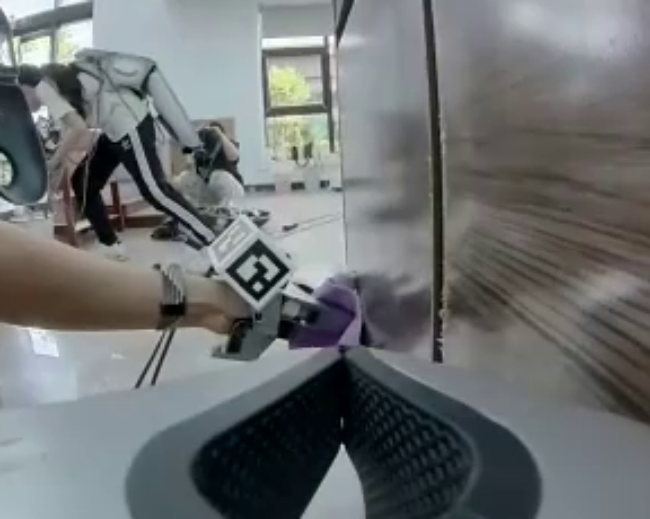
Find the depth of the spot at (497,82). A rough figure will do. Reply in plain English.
Maybe 3 inches.
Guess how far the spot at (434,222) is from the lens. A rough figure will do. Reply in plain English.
Roughly 6 inches.
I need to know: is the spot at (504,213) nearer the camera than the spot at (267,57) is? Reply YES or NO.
YES
